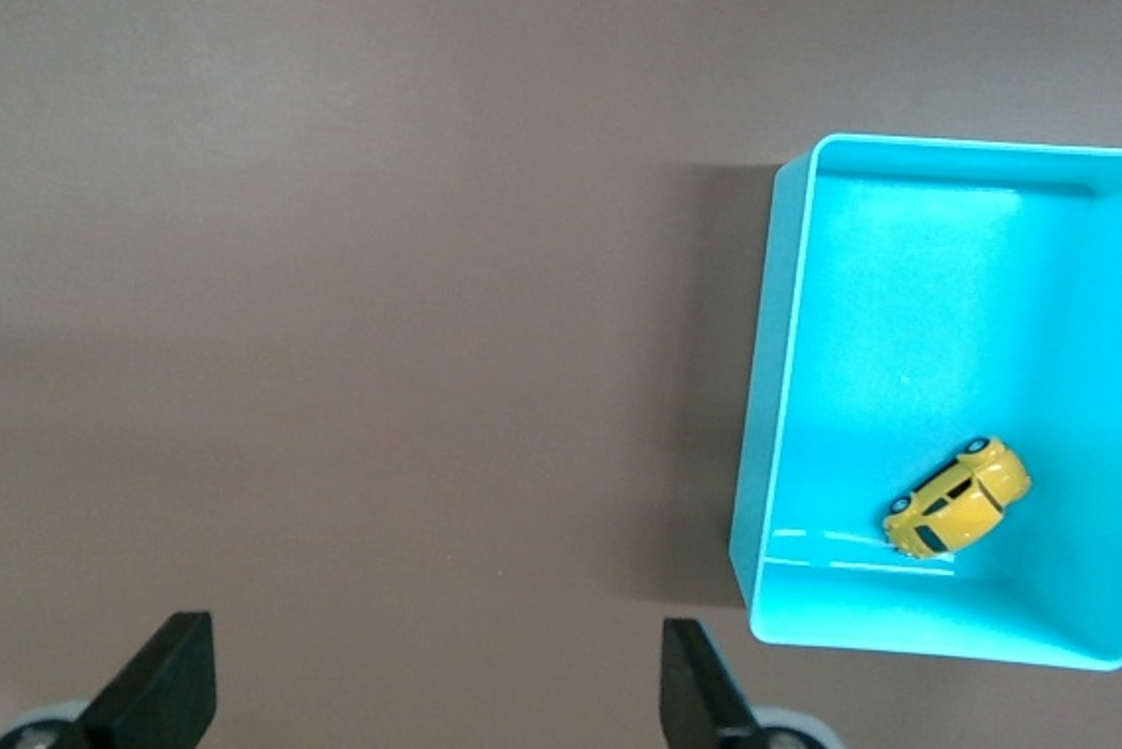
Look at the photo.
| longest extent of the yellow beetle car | 10 cm |
